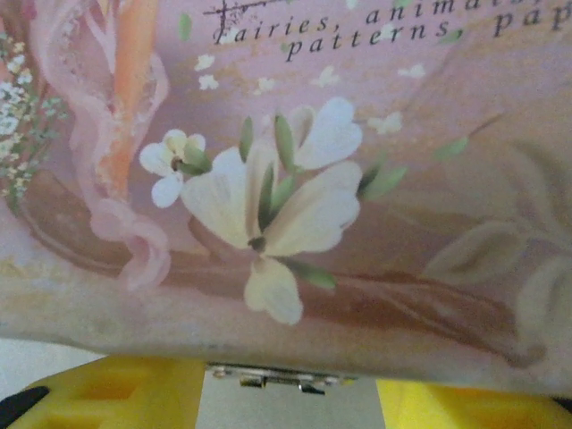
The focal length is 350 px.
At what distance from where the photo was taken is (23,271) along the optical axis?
6.1cm

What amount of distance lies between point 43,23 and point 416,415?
106 mm

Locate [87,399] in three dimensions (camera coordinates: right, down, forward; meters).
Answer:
(-0.035, 0.033, 0.062)

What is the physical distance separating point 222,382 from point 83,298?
0.293 ft

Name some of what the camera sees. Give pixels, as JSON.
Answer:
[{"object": "small silvery metal fitting", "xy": [268, 375]}]

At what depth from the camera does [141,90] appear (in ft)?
0.21

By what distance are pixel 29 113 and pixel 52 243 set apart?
1.06 inches

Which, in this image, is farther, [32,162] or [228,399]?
[228,399]

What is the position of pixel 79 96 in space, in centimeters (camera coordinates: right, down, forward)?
(-3.9, -2.3, 6.6)

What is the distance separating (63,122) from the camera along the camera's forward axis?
6.6cm

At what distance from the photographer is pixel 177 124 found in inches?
2.37

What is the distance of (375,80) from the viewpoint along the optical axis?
0.05 meters

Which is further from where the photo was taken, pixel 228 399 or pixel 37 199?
pixel 228 399

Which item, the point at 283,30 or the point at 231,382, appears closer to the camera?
the point at 283,30

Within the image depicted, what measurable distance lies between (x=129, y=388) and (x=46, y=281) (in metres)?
0.03

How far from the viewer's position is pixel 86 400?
6.1cm

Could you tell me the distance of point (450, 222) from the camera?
0.154 ft

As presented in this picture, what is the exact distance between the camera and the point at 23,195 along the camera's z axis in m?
0.06
